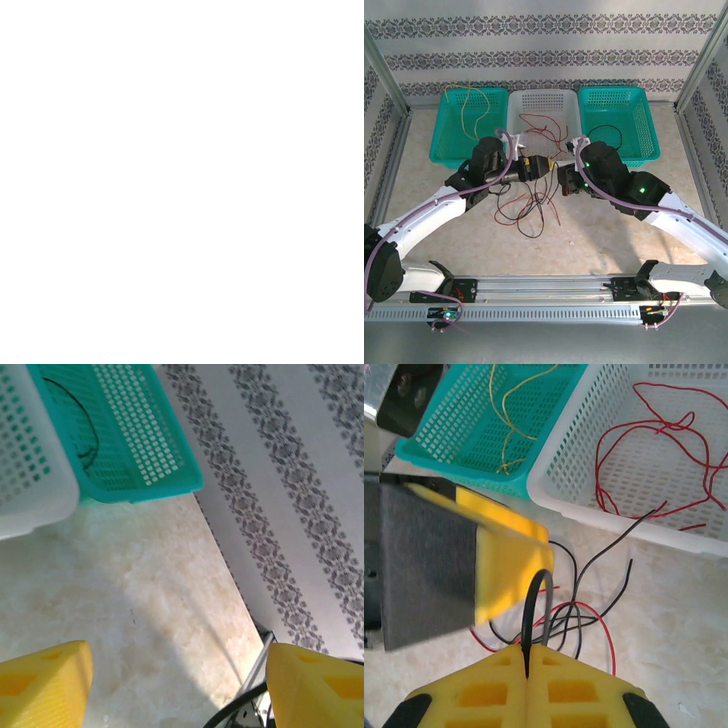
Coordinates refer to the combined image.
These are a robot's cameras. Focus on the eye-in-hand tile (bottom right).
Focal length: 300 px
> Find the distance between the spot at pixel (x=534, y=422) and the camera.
21.6 inches
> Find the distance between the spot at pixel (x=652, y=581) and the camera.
14.8 inches
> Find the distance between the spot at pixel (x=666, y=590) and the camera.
14.5 inches
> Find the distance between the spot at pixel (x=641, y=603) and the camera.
14.5 inches
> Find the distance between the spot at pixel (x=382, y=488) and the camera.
3.5 inches
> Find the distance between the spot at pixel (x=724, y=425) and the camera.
17.1 inches
